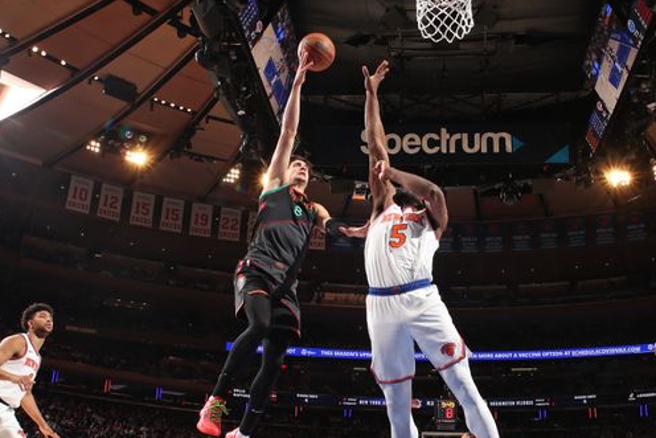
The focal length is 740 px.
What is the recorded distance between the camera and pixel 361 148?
1123 centimetres

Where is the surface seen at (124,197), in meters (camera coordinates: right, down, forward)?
(-7.79, -0.81, 29.83)

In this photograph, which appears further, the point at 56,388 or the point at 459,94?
the point at 56,388

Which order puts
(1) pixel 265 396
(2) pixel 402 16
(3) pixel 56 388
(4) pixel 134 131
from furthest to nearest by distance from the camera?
1. (3) pixel 56 388
2. (4) pixel 134 131
3. (2) pixel 402 16
4. (1) pixel 265 396

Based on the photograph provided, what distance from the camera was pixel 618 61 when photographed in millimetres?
9690

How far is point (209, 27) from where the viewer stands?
9.45 m

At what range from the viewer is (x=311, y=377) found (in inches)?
1421

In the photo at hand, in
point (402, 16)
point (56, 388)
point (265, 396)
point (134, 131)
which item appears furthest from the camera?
point (56, 388)

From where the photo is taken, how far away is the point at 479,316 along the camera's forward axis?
117 feet

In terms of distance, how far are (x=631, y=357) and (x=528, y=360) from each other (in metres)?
4.91

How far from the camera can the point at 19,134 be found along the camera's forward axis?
81.4ft

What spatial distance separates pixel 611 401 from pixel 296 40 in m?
27.9

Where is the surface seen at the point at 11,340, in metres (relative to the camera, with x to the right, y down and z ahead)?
(-3.23, 1.25, 8.01)

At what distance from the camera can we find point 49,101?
2114 centimetres

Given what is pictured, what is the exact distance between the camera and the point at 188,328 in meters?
36.6

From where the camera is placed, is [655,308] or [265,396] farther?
[655,308]

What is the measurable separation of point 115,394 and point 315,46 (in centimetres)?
3028

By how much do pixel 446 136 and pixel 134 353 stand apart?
27.8 metres

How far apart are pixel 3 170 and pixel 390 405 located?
89.7 ft

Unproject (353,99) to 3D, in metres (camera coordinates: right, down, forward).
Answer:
(0.42, -1.90, 11.91)

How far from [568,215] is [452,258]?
6.20 meters

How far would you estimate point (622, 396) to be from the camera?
108 feet
